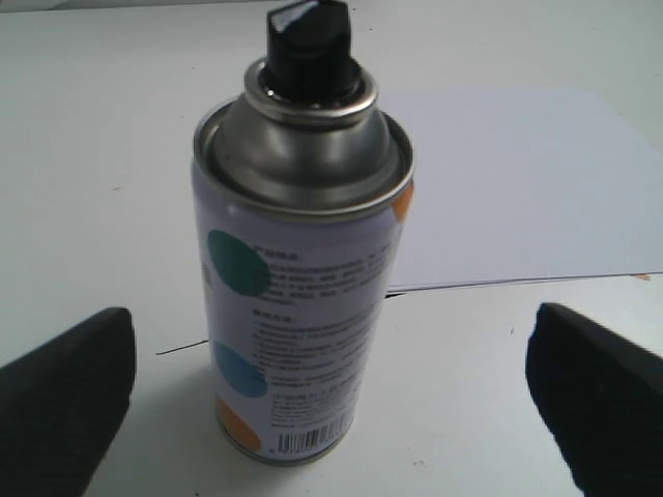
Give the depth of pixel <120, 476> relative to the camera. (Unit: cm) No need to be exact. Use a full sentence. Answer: In camera coordinates, pixel <120, 476> has a depth of 19 cm.
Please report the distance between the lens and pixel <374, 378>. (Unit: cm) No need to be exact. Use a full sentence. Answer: The distance between the lens and pixel <374, 378> is 23 cm.
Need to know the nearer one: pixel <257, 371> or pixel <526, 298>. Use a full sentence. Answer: Between pixel <257, 371> and pixel <526, 298>, the one closer to the camera is pixel <257, 371>.
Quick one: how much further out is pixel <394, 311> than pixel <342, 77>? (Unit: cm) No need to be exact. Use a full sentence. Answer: Along the optical axis, pixel <394, 311> lies beyond pixel <342, 77> by 14 cm.
